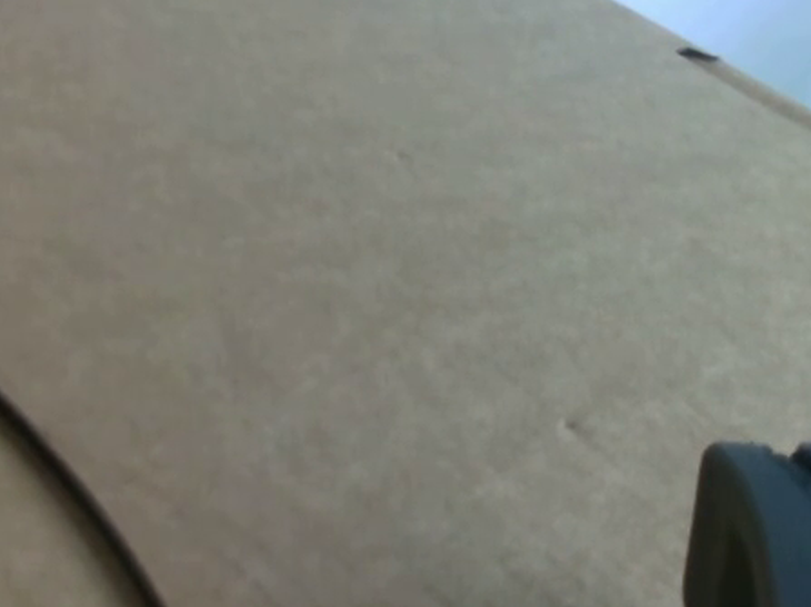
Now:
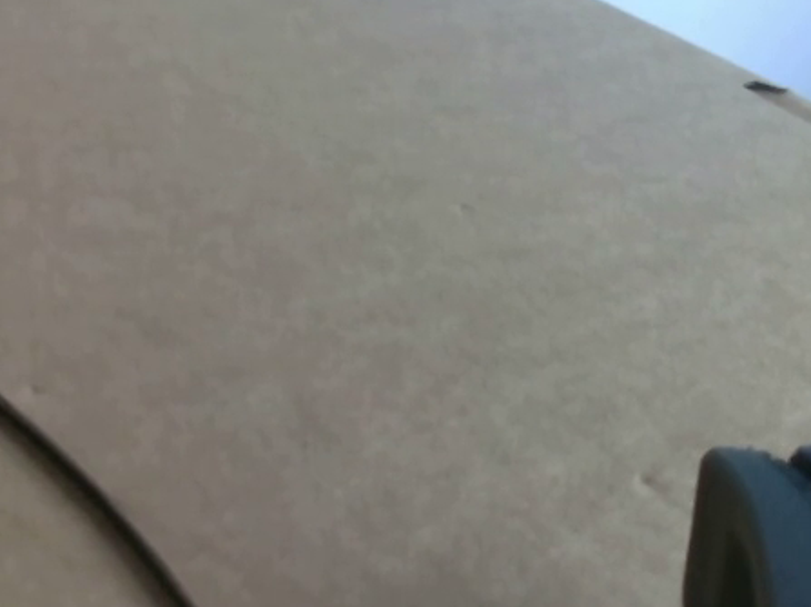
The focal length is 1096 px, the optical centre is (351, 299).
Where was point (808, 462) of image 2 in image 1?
on the gripper
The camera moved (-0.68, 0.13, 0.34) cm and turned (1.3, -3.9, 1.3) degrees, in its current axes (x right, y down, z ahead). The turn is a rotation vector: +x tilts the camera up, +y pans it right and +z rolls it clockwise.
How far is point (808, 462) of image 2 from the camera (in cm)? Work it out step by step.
Match in image 1: it moves with the camera, so can't triangulate
Estimated depth: about 11.0 cm
